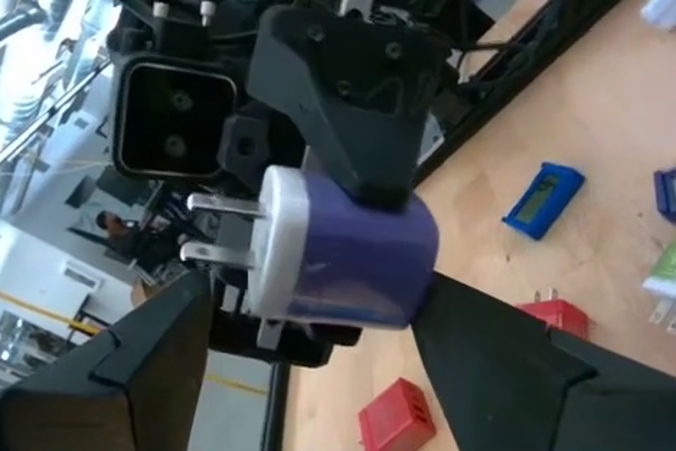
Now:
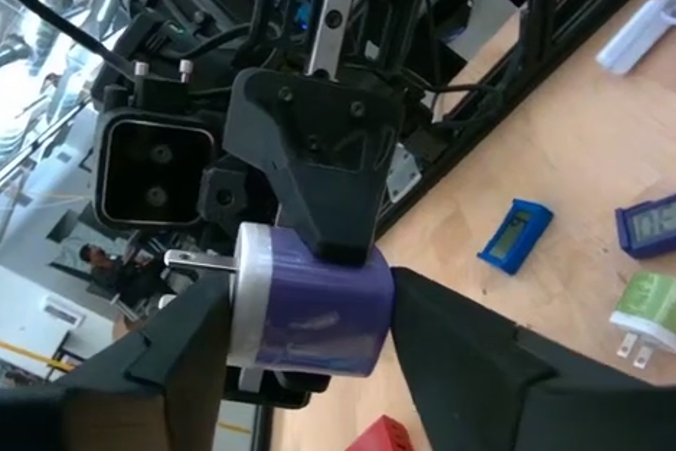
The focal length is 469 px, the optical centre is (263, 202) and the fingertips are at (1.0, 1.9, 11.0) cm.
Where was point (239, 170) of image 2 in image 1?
[263, 119]
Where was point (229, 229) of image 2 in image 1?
[251, 182]
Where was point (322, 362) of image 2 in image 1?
[355, 313]
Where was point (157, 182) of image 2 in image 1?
[176, 131]
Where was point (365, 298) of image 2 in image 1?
[405, 246]
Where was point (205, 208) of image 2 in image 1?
[226, 158]
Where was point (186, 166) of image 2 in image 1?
[206, 118]
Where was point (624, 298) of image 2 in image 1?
[660, 265]
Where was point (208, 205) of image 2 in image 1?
[229, 155]
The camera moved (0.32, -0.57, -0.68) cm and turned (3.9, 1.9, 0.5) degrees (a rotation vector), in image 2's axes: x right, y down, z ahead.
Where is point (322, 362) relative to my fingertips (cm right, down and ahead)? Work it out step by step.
In image 1: (355, 313)
Lens distortion: small
With the camera's turn undone = (355, 313) rotated by (-3.9, -1.9, -0.5) degrees = (342, 346)
Disparity in x = 342 - 322 = 20 px
Pixels from centre = 342 - 263 = 79 px
Depth = (focal length * move right - pixels from centre * move ahead) / disparity = (469 * 0.32 - 79 * (-0.68)) / 20 = (150.08 - (-53.72)) / 20 = 203.8 / 20 = 10.2 cm
Right of the camera = (x - centre x) * depth / focal length = (322 - 263) * 10.2 / 469 = 1.3 cm
Down from the camera = (y - centre y) * depth / focal length = (362 - 202) * 10.2 / 469 = 3.5 cm
Offset = (right, down, depth) - fingertips = (1.3, 3.5, 10.2) - (1.0, 1.9, 11.0) = (0.3, 1.6, -0.8) cm
If I closed now, would that point be between the fingertips? maybe
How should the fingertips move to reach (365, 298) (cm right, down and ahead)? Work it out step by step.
In image 1: (405, 246)
Lens distortion: small
With the camera's turn undone = (405, 246) rotated by (-3.9, -1.9, -0.5) degrees = (390, 277)
Disparity in x = 390 - 365 = 25 px
Pixels from centre = 390 - 263 = 127 px
Depth = (focal length * move right - pixels from centre * move ahead) / disparity = (469 * 0.32 - 127 * (-0.68)) / 25 = (150.08 - (-86.36)) / 25 = 236.44 / 25 = 9.5 cm
Right of the camera = (x - centre x) * depth / focal length = (365 - 263) * 9.5 / 469 = 2.1 cm
Down from the camera = (y - centre y) * depth / focal length = (298 - 202) * 9.5 / 469 = 1.9 cm
Offset = (right, down, depth) - fingertips = (2.1, 1.9, 9.5) - (1.0, 1.9, 11.0) = (1.1, 0.0, -1.5) cm
If I closed now, would that point be between the fingertips? yes
